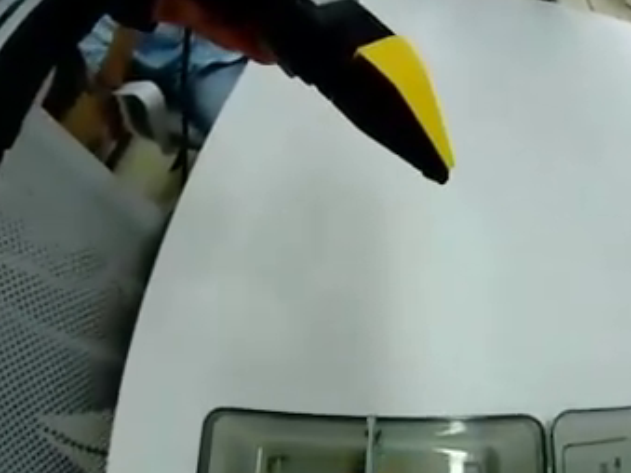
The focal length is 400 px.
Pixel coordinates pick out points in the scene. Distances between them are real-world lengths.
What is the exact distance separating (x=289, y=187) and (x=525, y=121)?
0.616 feet

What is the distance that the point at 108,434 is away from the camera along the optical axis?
7.62 inches

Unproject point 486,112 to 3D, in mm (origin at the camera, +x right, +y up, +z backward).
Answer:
(129, 103, -280)

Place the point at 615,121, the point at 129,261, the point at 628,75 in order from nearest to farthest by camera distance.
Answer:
the point at 129,261
the point at 615,121
the point at 628,75

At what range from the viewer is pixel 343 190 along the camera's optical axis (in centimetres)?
24.4

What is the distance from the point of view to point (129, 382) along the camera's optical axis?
18.6cm

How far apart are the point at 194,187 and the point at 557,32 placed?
18.43 inches

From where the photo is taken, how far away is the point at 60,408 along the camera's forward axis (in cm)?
17.5

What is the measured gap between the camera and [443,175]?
0.381 feet

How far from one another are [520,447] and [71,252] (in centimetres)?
24.3

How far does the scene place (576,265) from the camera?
0.184m

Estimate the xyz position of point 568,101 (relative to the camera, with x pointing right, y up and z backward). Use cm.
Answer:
(21.6, 13.3, -28.6)

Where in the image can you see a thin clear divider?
[367,449]

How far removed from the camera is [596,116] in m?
0.270

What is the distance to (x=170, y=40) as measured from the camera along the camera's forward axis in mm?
900

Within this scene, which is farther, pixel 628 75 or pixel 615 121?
pixel 628 75

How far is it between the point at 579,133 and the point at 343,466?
0.959 ft

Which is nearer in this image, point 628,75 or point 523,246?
point 523,246
